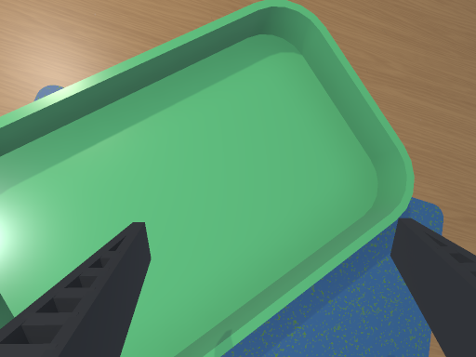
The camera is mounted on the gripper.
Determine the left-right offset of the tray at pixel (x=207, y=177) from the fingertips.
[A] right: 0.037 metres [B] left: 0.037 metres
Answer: [B]
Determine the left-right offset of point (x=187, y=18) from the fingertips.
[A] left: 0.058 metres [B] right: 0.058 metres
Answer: [A]
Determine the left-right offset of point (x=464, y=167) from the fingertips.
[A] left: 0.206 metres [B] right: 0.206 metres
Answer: [B]
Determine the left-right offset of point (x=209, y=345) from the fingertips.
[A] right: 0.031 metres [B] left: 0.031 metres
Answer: [B]
